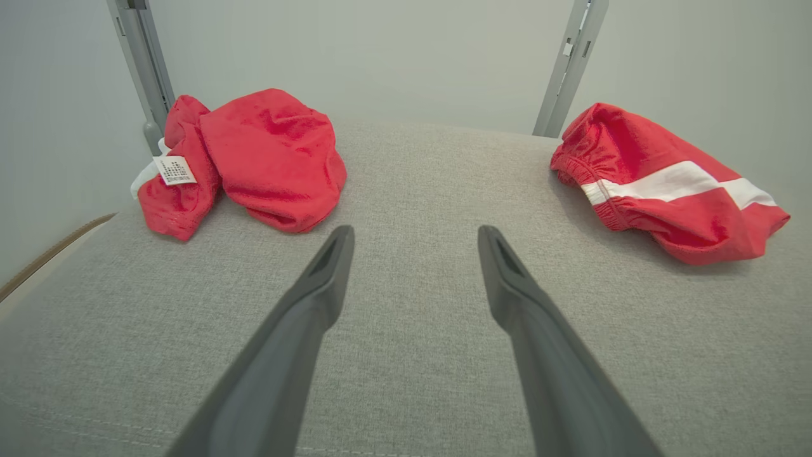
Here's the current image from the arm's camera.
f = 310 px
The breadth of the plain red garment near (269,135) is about 0.12 m.
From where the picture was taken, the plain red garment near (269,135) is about 0.31 m away.
